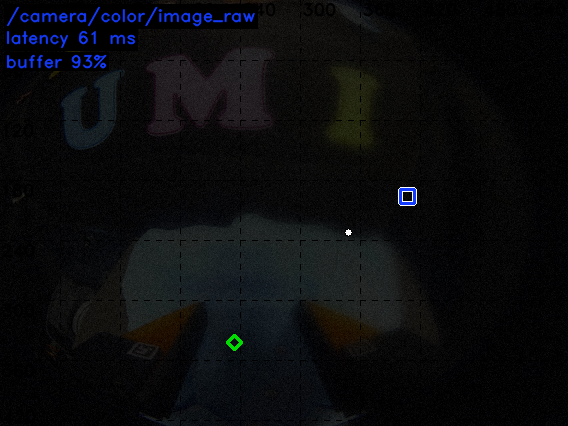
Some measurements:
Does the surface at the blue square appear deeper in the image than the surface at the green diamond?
Yes.

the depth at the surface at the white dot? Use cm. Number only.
73.4

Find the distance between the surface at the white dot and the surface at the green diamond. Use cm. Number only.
68.2

